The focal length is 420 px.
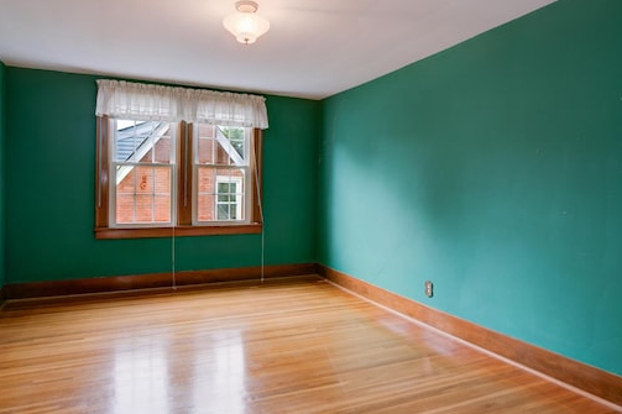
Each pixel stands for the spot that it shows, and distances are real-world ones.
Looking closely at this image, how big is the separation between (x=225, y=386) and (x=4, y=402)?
1215 millimetres

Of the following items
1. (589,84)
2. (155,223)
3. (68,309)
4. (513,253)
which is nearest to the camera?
(589,84)

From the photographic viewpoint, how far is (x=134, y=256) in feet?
15.6

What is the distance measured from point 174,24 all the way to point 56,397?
2560 millimetres

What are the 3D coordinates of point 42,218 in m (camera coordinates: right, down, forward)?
(-2.86, 0.12, 4.35)

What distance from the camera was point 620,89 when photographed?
7.75ft

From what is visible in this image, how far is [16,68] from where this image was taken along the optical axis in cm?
416

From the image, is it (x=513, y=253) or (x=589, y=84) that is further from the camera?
(x=513, y=253)

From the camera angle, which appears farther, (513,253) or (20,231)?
(20,231)

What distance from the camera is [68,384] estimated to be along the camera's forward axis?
251cm

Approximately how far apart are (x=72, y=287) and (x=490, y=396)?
164 inches

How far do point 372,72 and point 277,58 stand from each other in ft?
3.49

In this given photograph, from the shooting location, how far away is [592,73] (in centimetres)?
249

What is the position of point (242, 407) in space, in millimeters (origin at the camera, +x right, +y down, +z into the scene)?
(-378, 1106, 2320)

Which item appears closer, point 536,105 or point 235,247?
point 536,105

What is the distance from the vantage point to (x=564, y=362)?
2.67m

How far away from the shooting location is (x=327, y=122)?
5507 millimetres

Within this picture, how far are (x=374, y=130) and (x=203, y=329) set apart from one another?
2678mm

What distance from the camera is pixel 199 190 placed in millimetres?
5099

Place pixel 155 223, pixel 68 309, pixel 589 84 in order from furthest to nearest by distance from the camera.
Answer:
pixel 155 223, pixel 68 309, pixel 589 84

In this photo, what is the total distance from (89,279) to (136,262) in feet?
1.68

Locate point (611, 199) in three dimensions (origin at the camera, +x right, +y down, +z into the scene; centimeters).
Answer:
(171, -4, 242)

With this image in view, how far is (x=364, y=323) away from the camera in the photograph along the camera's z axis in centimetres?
382
